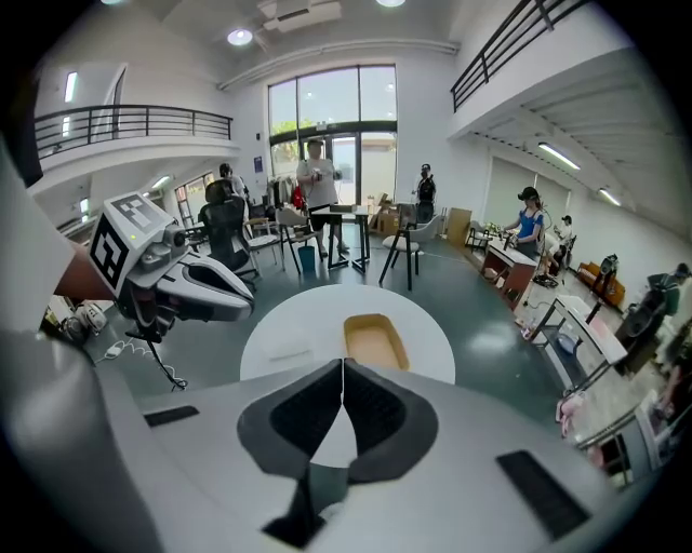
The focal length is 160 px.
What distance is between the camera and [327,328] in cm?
41.2

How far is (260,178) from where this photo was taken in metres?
3.973

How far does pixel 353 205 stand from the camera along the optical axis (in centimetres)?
160.2

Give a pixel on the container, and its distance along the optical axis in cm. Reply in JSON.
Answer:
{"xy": [375, 341], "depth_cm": 36.6}

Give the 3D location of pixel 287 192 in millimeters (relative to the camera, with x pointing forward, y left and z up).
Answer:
(3922, 1558, 2319)

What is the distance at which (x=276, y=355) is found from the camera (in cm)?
32.7

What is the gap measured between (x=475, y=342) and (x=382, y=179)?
13.349 feet

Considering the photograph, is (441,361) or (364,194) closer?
(441,361)

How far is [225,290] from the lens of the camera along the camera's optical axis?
6.84 inches

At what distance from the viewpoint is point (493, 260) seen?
183.6 centimetres

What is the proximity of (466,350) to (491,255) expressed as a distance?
1616mm

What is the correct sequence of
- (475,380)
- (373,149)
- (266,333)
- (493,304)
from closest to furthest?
1. (266,333)
2. (475,380)
3. (493,304)
4. (373,149)

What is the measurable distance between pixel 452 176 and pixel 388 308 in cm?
451.6

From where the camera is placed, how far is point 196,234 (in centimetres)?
415.9

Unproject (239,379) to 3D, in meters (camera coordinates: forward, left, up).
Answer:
(0.861, 0.695, -0.658)

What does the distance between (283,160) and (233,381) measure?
206.02 inches

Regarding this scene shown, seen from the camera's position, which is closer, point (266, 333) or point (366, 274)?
point (266, 333)

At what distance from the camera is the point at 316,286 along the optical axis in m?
1.812
